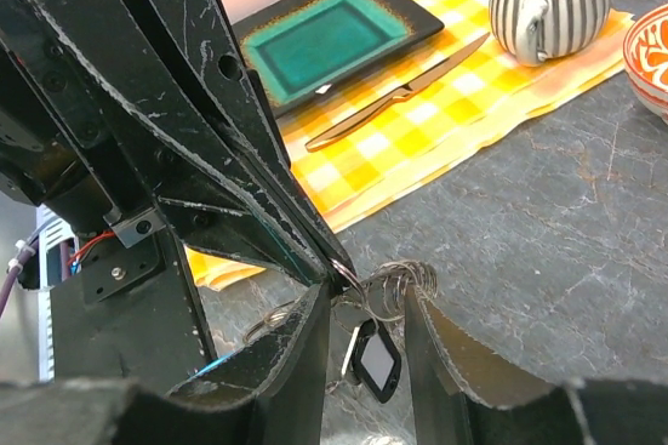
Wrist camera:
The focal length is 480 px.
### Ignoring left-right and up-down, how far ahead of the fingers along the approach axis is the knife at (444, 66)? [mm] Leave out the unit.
334

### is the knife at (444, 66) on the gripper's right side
Yes.

